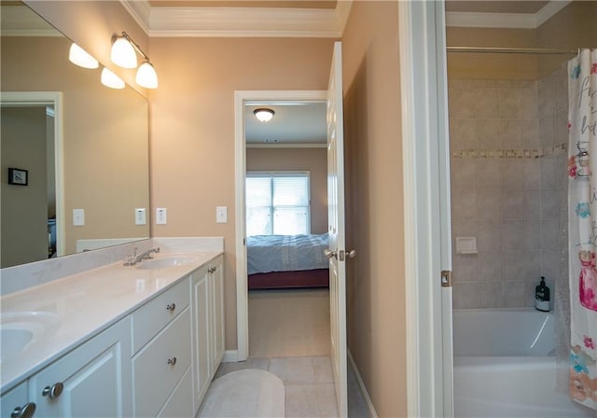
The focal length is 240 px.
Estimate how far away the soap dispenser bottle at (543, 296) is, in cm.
168.0
